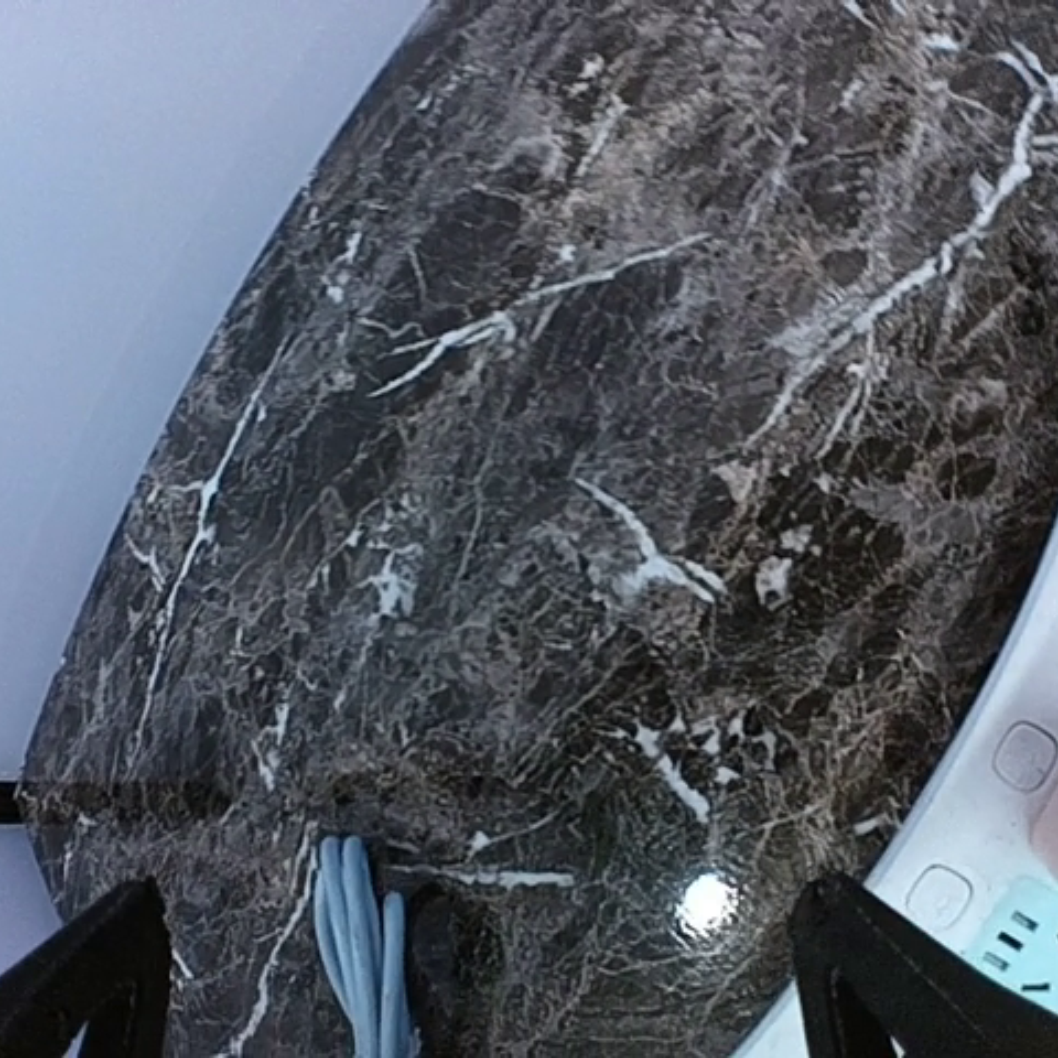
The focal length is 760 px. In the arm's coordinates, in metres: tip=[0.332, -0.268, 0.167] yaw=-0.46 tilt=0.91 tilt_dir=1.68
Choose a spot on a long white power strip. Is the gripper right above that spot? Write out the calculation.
Long white power strip: at (959, 854)
Where the gripper would land: (767, 824)
Offset right in the picture ≈ 0.059 m
Offset up in the picture ≈ -0.010 m
Picture right, in the arm's axes = (cos(yaw), sin(yaw)) = (cos(-0.46), sin(-0.46)) = (0.896, -0.444)
Picture up, in the arm's axes = (-sin(yaw), cos(yaw)) = (0.444, 0.896)
Move = offset right * picture right + offset up * picture up = 0.059 * (0.896, -0.444) + (-0.010) * (0.444, 0.896) = (0.048, -0.035) m
Target = tip + move = (0.332, -0.268) + (0.048, -0.035) = (0.380, -0.303) m
Distance to move = sqrt(0.048^2 + (-0.035)^2) = 0.059 m
Lined up (within 0.02 m)? 0.059 >= 0.02, so no
